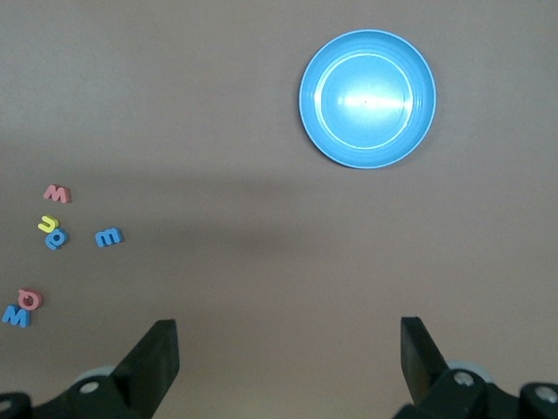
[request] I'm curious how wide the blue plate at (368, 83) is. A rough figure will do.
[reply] Just about 19 cm.
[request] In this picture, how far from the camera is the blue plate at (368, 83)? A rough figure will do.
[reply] About 56 cm.
